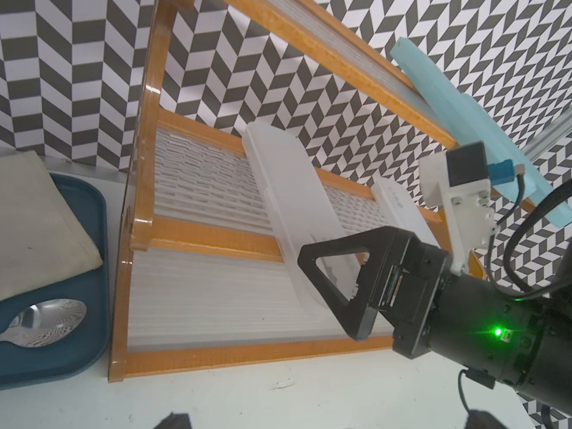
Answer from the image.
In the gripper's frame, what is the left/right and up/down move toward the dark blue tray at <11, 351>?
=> Move 0.251 metres left and 0.088 metres down.
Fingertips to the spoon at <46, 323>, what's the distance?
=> I estimate 0.279 metres.
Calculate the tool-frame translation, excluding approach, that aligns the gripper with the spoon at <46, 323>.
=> Move 0.232 metres left and 0.075 metres down.
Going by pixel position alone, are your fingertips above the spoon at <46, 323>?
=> No.
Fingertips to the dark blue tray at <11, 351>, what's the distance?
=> I estimate 0.291 metres.
